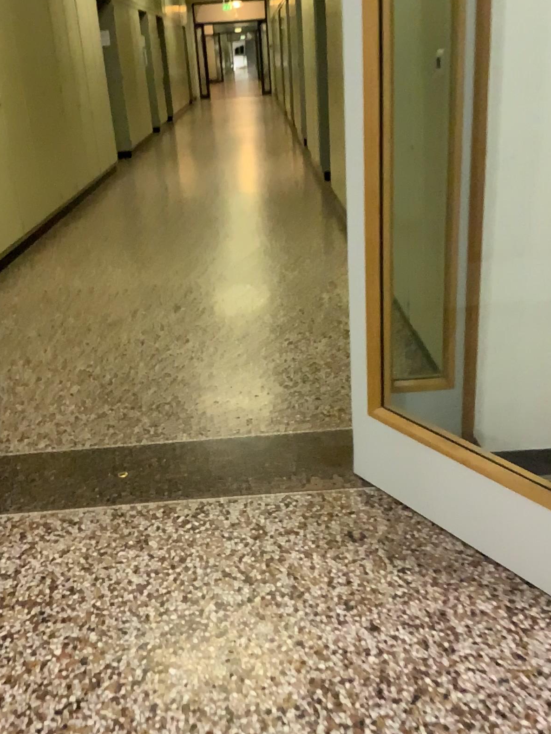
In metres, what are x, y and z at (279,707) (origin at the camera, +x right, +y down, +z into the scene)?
(0.01, 0.77, 1.72)

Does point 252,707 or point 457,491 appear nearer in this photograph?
point 252,707

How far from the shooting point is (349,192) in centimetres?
217

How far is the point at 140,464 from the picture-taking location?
2.76 m

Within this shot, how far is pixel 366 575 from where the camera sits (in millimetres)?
2114

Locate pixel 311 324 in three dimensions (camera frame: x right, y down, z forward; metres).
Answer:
(0.19, -0.23, 4.02)

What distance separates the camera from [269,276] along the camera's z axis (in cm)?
488

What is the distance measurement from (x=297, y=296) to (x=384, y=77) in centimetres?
231

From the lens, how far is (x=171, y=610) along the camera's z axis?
204cm

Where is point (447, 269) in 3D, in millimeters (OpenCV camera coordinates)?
(560, -320, 2420)

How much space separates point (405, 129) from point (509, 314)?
123cm

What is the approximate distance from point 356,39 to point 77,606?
68.4 inches

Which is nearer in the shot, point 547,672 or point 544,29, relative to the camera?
point 547,672

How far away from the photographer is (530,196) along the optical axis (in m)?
2.19

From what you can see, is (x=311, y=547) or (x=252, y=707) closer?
(x=252, y=707)

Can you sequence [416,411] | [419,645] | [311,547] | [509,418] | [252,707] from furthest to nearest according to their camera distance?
1. [416,411]
2. [509,418]
3. [311,547]
4. [419,645]
5. [252,707]

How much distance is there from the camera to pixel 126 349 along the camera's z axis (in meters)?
3.86

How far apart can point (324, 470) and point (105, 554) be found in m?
0.81

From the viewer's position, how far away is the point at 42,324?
4306 millimetres

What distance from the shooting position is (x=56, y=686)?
1814 millimetres

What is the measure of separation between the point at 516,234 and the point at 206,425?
142cm

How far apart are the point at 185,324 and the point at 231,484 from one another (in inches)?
67.5

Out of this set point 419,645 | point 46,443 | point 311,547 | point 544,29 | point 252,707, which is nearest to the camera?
point 252,707
